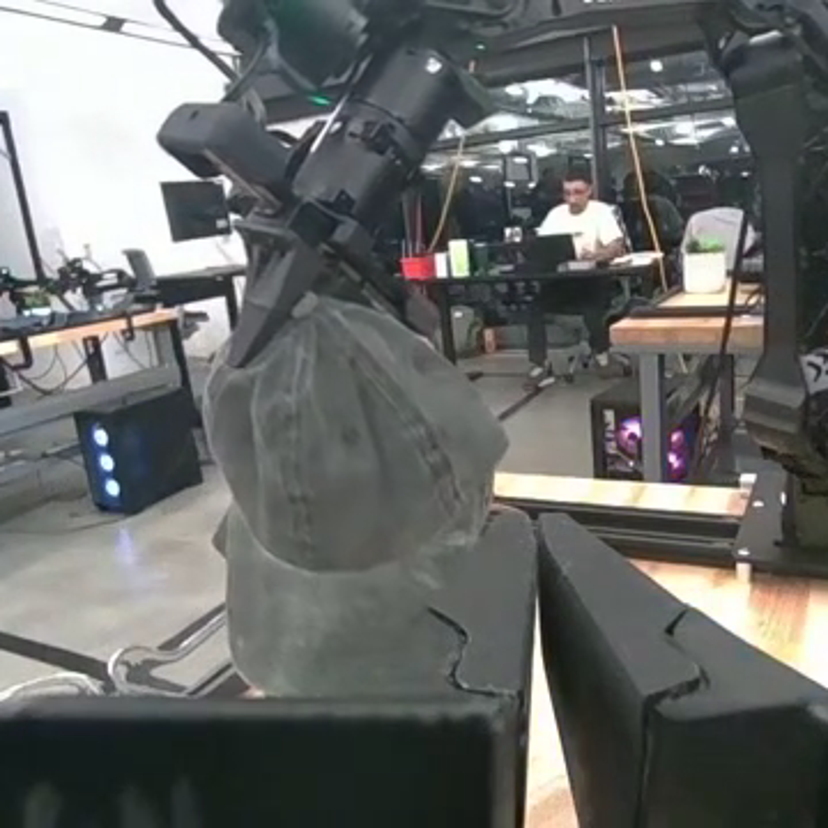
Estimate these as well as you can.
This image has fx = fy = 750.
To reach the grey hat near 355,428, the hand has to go left.
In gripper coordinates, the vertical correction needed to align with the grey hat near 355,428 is 8 centimeters down.
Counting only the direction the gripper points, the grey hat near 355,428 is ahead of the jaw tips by 27 centimeters.
